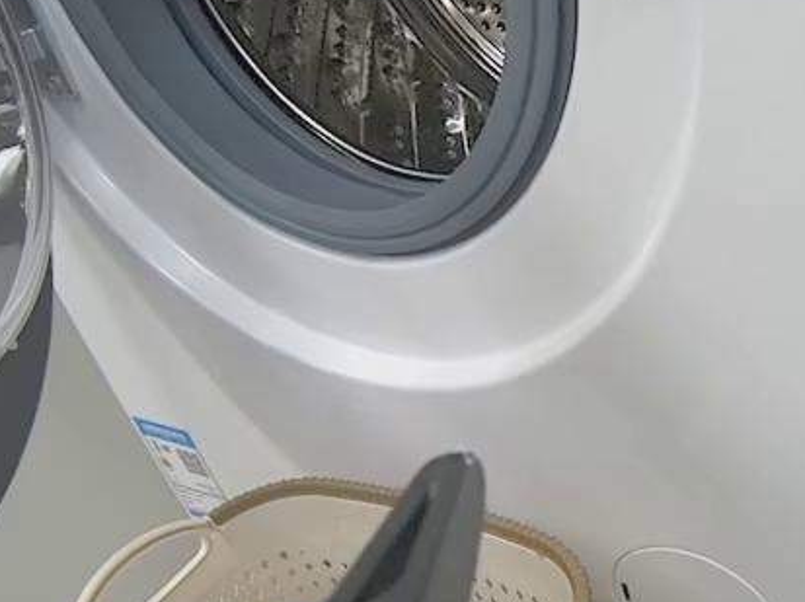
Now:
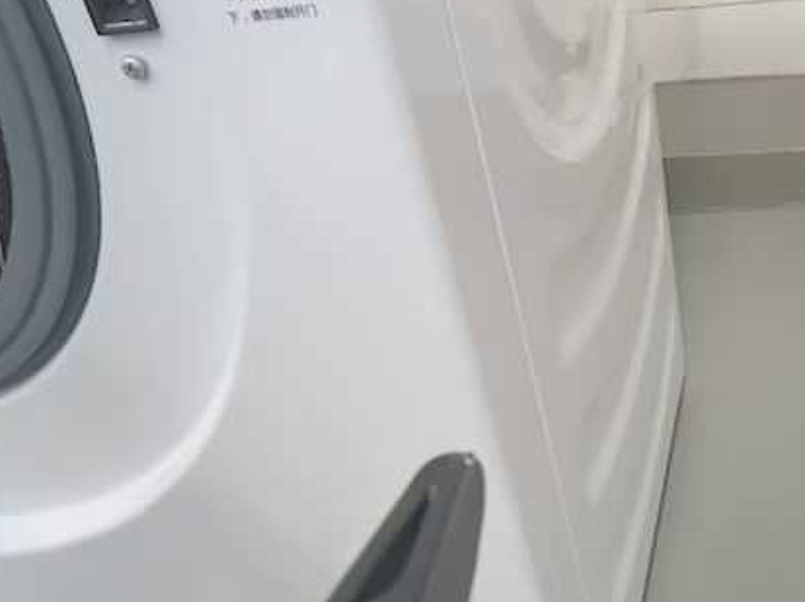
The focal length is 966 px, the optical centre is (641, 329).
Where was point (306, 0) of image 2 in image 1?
out of view
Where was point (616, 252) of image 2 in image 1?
out of view
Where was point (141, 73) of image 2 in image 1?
out of view
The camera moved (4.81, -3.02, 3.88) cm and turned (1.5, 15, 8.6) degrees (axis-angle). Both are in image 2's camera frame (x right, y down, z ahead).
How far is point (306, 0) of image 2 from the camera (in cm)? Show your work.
Same point in image 1: out of view, so can't triangulate
Depth by eye ≈ 27.7 cm
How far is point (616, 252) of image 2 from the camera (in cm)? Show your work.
Same point in image 1: out of view, so can't triangulate
Depth by eye ≈ 56.5 cm
